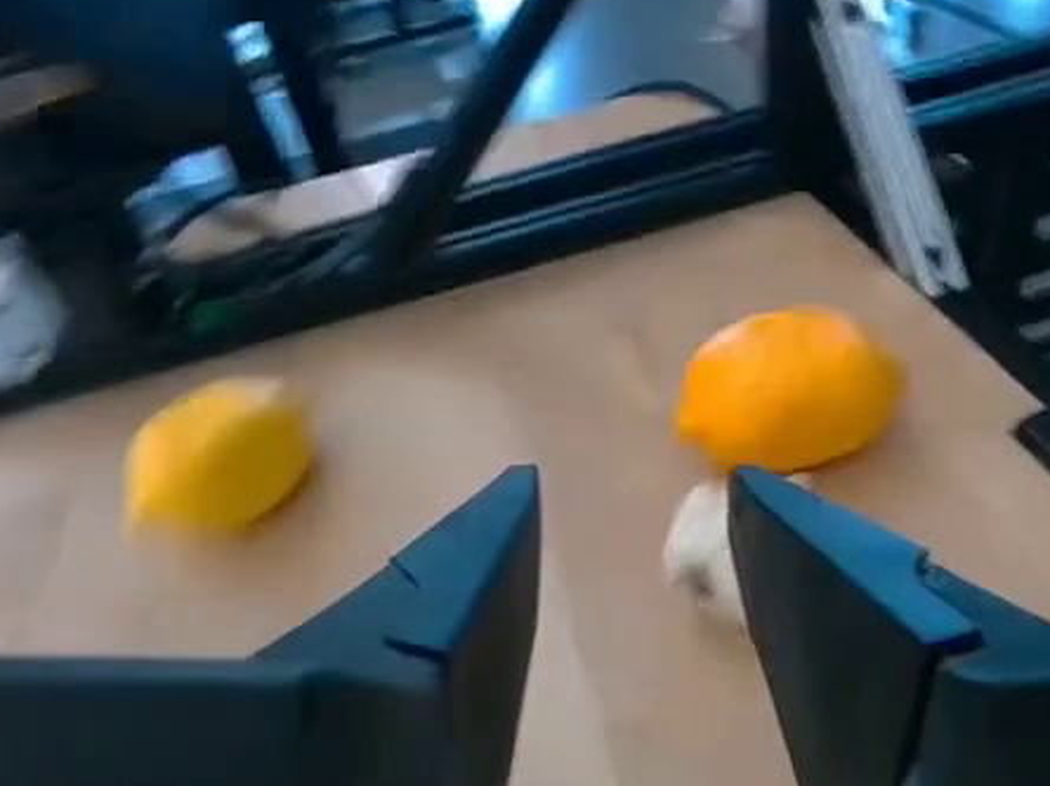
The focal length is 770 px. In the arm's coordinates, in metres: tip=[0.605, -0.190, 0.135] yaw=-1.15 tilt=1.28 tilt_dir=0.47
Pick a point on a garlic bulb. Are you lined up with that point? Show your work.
Garlic bulb: at (701, 544)
Going straight down, the gripper lands: below the image
Offset right in the image: about 0.011 m
Offset up in the image: about 0.067 m
Image right, in the arm's axes = (cos(yaw), sin(yaw)) = (cos(-1.15), sin(-1.15)) = (0.408, -0.913)
Image up, in the arm's axes = (-sin(yaw), cos(yaw)) = (0.913, 0.408)
Move = offset right * image right + offset up * image up = 0.011 * (0.408, -0.913) + 0.067 * (0.913, 0.408) = (0.066, 0.017) m
Goal = tip + move = (0.605, -0.190) + (0.066, 0.017) = (0.671, -0.173) m
Distance to move = sqrt(0.066^2 + 0.017^2) = 0.068 m
Lined up (within 0.02 m)? 0.068 >= 0.02, so no
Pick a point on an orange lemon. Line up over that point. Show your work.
Orange lemon: at (791, 388)
Going straight down, the gripper lands: below the image
Offset right in the image: about 0.047 m
Offset up in the image: about 0.117 m
Image right, in the arm's axes = (cos(yaw), sin(yaw)) = (cos(-1.15), sin(-1.15)) = (0.408, -0.913)
Image up, in the arm's axes = (-sin(yaw), cos(yaw)) = (0.913, 0.408)
Move = offset right * image right + offset up * image up = 0.047 * (0.408, -0.913) + 0.117 * (0.913, 0.408) = (0.126, 0.005) m
Goal = tip + move = (0.605, -0.190) + (0.126, 0.005) = (0.731, -0.185) m
Distance to move = sqrt(0.126^2 + 0.005^2) = 0.126 m
Lined up before moving (within 0.02 m)? 0.126 >= 0.02, so no
